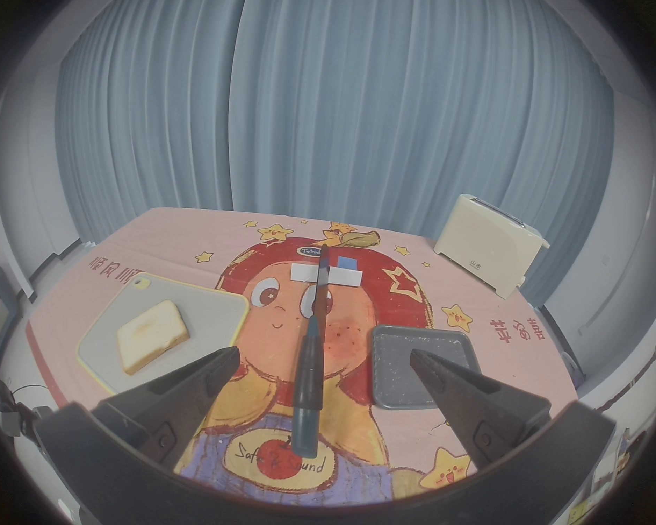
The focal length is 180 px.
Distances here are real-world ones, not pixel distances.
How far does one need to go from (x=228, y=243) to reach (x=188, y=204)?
3.221 feet

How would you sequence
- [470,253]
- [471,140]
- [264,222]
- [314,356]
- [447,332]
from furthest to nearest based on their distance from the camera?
[471,140], [264,222], [470,253], [447,332], [314,356]

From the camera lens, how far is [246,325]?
219 mm

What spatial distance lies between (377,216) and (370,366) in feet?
2.92

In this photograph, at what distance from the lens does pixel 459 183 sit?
791mm

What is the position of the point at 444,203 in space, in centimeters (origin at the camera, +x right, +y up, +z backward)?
(64.8, 32.6, -87.5)

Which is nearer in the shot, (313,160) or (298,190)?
(313,160)

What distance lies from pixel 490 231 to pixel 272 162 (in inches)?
35.89

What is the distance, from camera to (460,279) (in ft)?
1.16

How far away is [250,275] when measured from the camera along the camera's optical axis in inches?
11.57

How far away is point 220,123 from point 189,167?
0.33 m

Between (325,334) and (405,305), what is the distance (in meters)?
0.14

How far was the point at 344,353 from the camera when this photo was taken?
0.21 metres

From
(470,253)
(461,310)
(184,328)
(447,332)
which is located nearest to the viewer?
(184,328)

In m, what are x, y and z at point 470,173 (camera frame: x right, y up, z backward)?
(0.756, 0.469, -0.745)

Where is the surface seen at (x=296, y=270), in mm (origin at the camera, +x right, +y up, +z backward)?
(-51, -13, -291)

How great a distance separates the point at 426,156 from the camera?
2.429 feet

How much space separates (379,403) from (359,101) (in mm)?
970

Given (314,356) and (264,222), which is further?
(264,222)

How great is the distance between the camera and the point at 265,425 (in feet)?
0.43

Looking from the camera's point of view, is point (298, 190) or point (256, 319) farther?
point (298, 190)

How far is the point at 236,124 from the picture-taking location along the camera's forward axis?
680 millimetres

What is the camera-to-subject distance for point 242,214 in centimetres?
47.9
